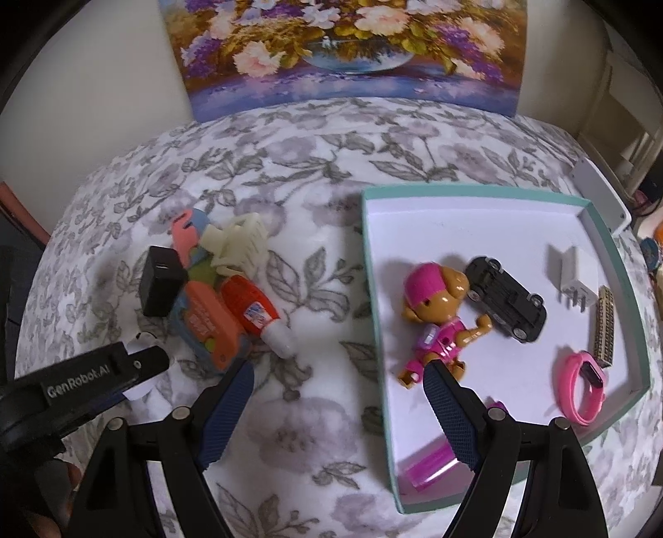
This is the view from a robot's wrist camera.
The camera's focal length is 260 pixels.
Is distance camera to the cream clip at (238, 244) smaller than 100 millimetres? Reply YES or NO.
NO

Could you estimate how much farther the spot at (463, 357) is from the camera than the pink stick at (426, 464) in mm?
30 millimetres behind.

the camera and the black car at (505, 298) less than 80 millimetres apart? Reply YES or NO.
NO

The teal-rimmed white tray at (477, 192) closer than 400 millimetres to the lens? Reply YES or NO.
YES

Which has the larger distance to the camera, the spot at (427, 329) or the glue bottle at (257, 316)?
The glue bottle at (257, 316) is further.

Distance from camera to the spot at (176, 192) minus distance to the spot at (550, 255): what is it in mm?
It's 68 millimetres deeper.

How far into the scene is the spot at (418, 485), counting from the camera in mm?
I'd estimate 121 millimetres.

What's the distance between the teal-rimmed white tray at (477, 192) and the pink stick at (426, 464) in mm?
Approximately 221 millimetres.

